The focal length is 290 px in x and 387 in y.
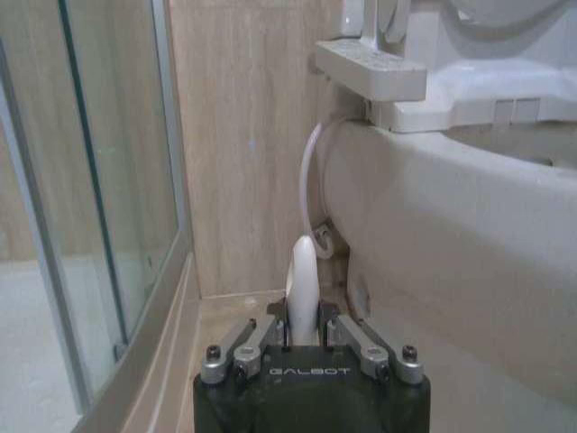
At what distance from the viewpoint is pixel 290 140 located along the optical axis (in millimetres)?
709

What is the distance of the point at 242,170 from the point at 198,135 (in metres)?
0.114

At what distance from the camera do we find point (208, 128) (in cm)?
67.6

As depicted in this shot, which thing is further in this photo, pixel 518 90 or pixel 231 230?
pixel 231 230

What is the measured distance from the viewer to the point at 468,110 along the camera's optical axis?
0.437 m

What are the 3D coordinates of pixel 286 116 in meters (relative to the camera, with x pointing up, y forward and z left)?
(0.183, 0.696, 0.006)

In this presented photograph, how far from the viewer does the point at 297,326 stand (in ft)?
0.597

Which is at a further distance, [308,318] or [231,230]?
[231,230]

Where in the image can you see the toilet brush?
(302,271)

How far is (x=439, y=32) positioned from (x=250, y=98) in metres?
0.394

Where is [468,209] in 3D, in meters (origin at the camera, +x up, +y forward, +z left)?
(0.008, 0.295, -0.183)

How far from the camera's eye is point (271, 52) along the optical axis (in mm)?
665

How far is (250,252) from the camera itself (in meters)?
0.753

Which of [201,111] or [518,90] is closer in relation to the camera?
[518,90]

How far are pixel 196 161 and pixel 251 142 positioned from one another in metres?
0.134

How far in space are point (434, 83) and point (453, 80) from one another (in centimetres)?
3.2

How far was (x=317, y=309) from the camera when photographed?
18.4 cm

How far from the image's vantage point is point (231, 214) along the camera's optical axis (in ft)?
2.362
